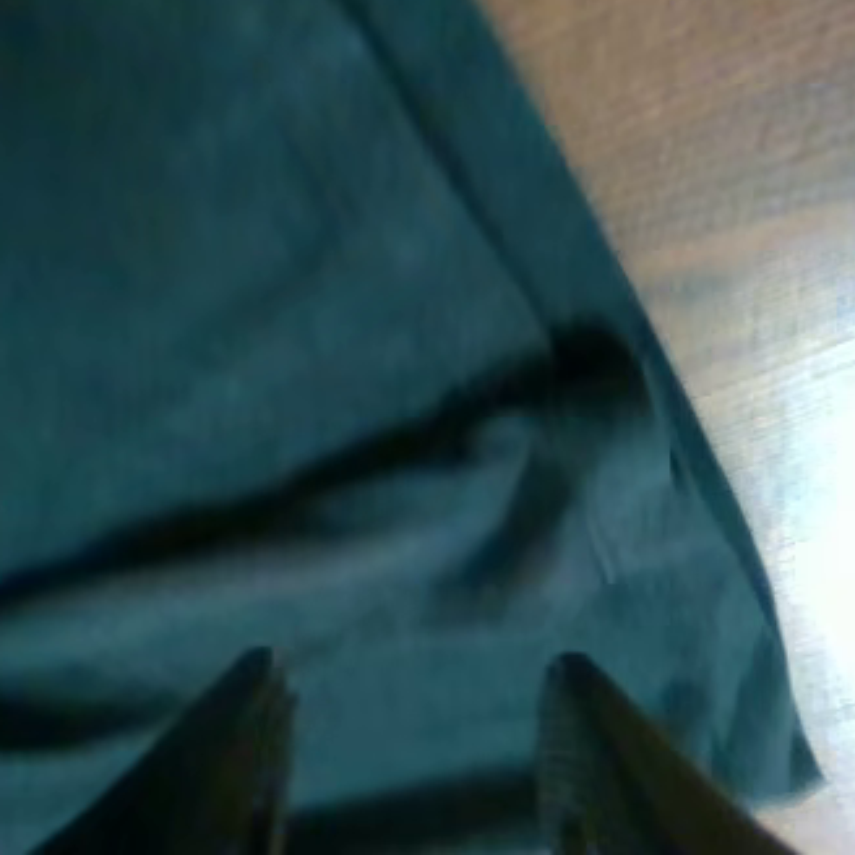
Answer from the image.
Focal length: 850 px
Work out how far the gripper fingertips are from the fabric at (56, 311).
0.156 m

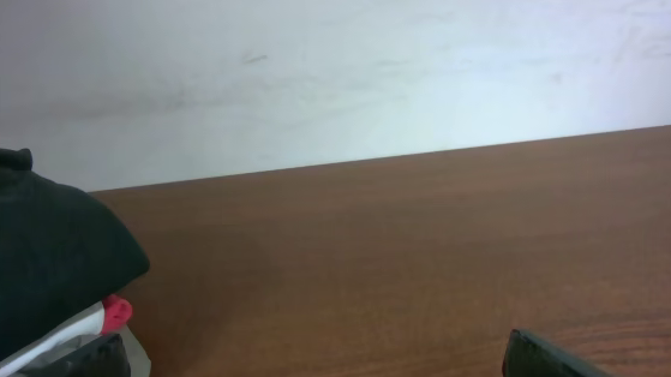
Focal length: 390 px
Work out how far the gripper fingertips are from the black T-shirt at (6, 262).
0.205 m

